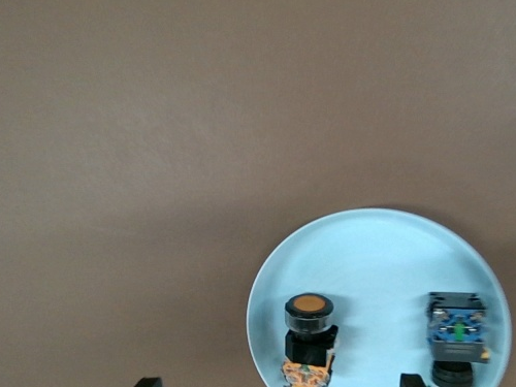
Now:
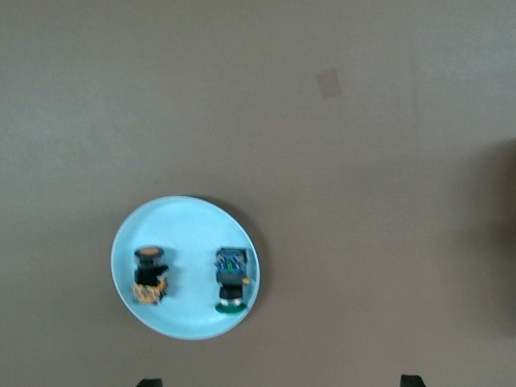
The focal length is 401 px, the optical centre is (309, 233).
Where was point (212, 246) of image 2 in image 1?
[416, 289]
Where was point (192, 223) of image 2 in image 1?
[381, 252]
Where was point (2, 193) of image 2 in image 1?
[79, 215]
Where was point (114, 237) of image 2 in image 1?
[245, 279]
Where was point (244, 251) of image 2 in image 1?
[479, 299]
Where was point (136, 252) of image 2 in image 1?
[288, 306]
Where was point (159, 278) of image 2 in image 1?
[329, 352]
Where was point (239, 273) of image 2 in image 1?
[481, 344]
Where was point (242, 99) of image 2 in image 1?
[484, 13]
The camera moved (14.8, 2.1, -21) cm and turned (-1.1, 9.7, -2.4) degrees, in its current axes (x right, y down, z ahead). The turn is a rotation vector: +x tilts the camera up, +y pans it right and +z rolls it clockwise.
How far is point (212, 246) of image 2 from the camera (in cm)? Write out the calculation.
Same point in image 1: (416, 289)
Lens distortion: small
Without the rotation = (416, 289) rotated by (1.1, -9.7, 2.4) degrees = (343, 283)
Parallax in x = 343 - 212 = 131 px
Pixels from centre = 343 - 309 = 34 px
Depth = (focal length × move right - pixels from centre × move ahead) / parallax = (401 × 14.8 - 34 × (-21)) / 131 = (5934.8 - (-714)) / 131 = 6648.8 / 131 = 50.8 cm
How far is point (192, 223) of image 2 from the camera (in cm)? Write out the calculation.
Same point in image 1: (381, 252)
Lens distortion: small
Without the rotation = (381, 252) rotated by (1.1, -9.7, 2.4) degrees = (312, 246)
Parallax in x = 312 - 192 = 120 px
Pixels from centre = 312 - 309 = 3 px
Depth = (focal length × move right - pixels from centre × move ahead) / parallax = (401 × 14.8 - 3 × (-21)) / 120 = (5934.8 - (-63)) / 120 = 5997.8 / 120 = 50.0 cm
